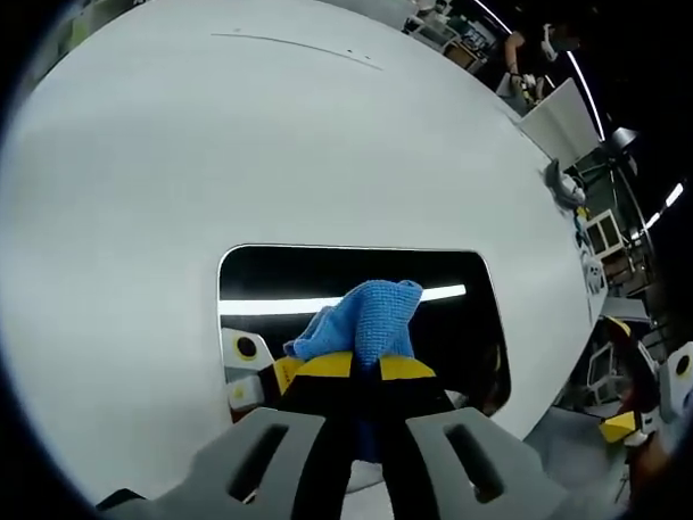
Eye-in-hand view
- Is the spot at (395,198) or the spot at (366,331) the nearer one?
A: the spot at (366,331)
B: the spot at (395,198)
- A
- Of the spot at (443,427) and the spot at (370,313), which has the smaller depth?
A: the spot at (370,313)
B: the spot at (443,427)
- B
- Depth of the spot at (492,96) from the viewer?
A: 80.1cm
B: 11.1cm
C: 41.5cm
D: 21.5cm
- A
